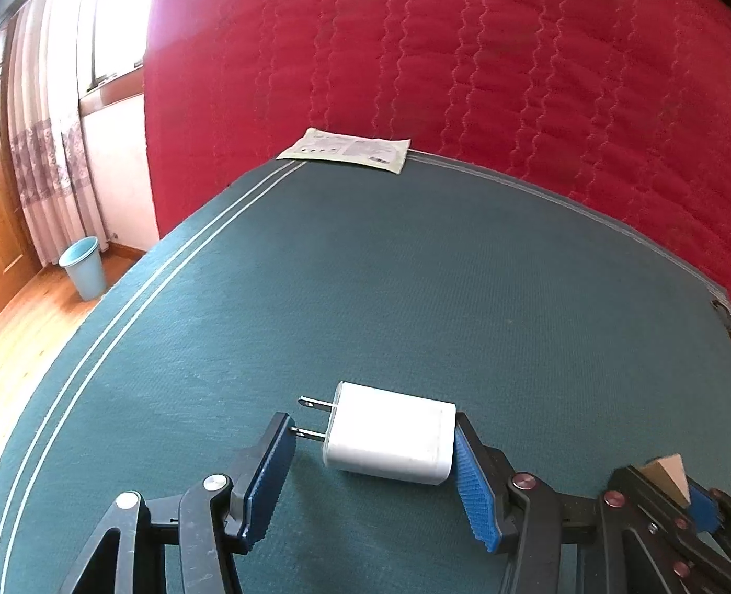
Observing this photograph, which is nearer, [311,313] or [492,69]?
[311,313]

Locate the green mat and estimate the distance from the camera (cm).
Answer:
(422, 281), 20.4 cm

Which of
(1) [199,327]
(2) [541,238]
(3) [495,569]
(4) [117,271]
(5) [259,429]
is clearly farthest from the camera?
(4) [117,271]

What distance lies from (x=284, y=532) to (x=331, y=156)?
0.359 m

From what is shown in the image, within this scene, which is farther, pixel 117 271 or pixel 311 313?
pixel 117 271

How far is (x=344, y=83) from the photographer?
15.51 inches

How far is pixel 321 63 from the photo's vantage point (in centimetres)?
38.1

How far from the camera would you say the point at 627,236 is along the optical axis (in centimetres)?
33.2

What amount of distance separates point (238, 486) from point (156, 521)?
0.026 m

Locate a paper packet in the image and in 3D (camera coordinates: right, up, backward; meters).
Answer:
[349,147], at (-0.020, 0.189, -0.373)

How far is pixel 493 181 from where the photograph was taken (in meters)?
0.363

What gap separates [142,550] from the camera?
41mm

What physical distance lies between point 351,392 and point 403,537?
0.061 metres

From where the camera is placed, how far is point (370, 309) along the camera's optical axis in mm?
182

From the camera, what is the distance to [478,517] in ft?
0.216

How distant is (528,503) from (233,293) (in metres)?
0.181

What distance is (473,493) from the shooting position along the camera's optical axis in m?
0.073

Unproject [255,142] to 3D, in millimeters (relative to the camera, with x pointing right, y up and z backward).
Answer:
(-186, 268, -484)

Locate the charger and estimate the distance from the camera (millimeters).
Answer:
(392, 432), 95 millimeters

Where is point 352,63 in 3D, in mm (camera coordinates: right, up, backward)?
(-20, 338, -372)
